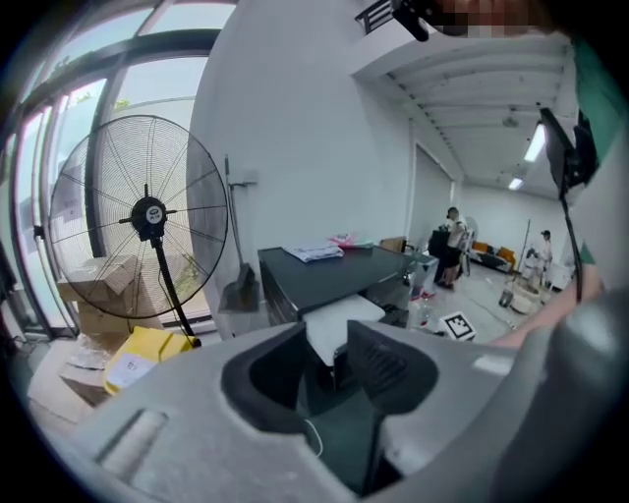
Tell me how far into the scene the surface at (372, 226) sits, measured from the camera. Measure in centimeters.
147.7 cm
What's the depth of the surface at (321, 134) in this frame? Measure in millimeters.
927 mm
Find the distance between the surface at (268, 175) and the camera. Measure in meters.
0.833 m
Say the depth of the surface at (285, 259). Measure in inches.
22.8 in
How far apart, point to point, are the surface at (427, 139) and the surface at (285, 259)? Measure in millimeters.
2889 mm
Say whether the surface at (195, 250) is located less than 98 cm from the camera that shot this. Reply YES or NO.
YES
